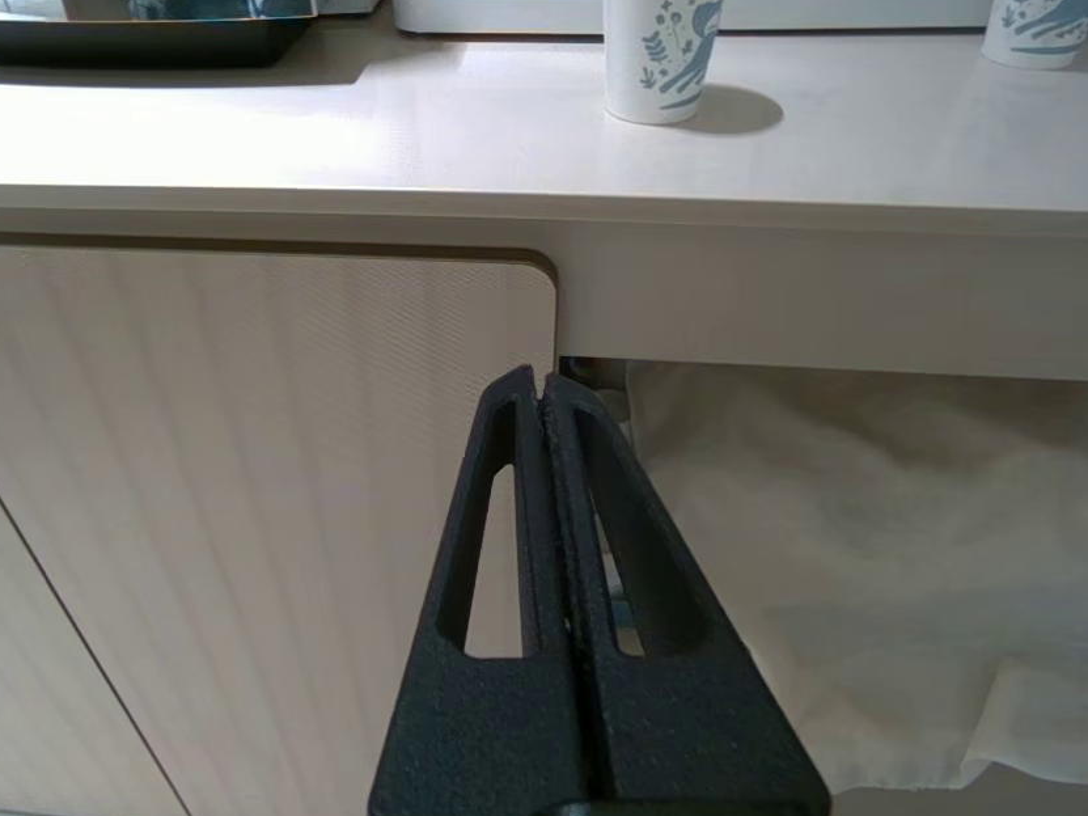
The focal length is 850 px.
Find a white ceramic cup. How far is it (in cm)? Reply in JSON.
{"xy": [642, 67], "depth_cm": 45.9}
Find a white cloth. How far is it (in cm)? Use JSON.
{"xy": [997, 552], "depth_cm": 69.9}
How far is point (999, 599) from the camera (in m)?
0.72
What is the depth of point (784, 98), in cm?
50.4
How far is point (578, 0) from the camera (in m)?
0.57
